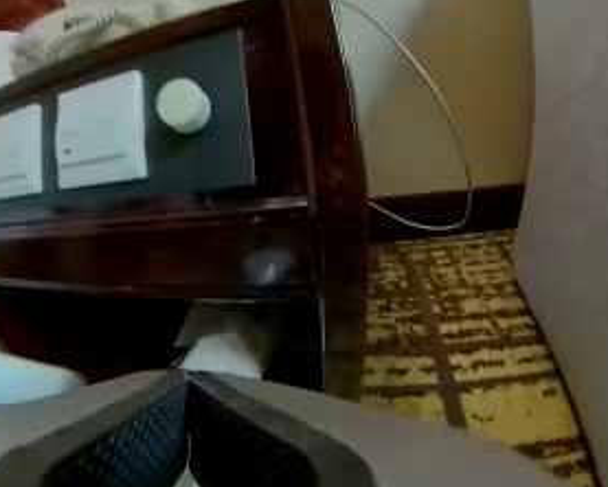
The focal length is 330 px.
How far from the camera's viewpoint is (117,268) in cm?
24.9

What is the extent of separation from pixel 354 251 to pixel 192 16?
201 mm

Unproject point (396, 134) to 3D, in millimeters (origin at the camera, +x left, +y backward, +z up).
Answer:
(-201, -703, 222)

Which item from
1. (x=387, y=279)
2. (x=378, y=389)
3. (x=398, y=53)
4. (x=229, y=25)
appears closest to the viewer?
(x=229, y=25)

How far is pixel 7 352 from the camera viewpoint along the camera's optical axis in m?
0.354

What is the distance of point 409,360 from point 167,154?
0.493 metres

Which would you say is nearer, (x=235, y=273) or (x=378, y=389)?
(x=235, y=273)

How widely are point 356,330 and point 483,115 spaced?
631 mm

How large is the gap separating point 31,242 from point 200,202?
0.184 meters

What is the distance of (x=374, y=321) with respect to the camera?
626 mm

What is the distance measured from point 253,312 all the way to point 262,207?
0.742ft

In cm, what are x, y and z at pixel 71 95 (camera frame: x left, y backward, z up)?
(18.8, -21.2, 12.5)

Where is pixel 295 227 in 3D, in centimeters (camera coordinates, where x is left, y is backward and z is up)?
(0.5, -21.8, 1.0)

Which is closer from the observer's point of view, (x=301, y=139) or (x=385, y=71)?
(x=301, y=139)

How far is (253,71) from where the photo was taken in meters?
0.206

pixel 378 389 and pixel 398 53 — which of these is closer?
pixel 378 389

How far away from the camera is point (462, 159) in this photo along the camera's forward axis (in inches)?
28.73

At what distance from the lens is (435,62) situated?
61.9 cm

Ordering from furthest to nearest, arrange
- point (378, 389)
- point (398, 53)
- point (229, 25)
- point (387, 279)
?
point (387, 279), point (398, 53), point (378, 389), point (229, 25)

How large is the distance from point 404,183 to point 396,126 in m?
0.132

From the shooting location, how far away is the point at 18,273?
266 millimetres

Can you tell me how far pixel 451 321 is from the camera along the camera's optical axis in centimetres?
60.7

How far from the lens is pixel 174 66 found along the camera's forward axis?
209 millimetres
